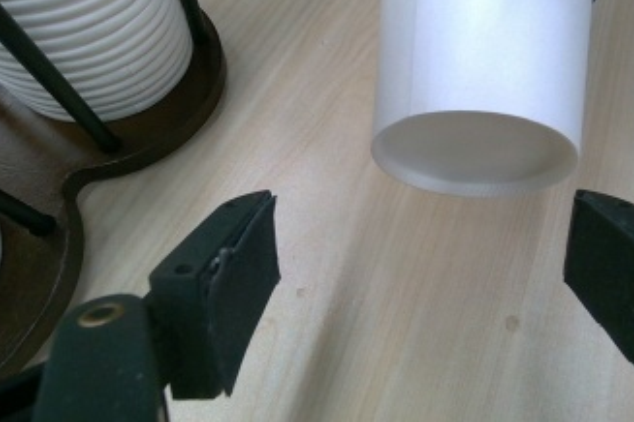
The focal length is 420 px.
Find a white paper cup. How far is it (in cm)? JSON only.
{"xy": [487, 22], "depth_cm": 9.0}
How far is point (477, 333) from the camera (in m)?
0.165
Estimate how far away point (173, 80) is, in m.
0.182
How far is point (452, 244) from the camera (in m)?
0.180
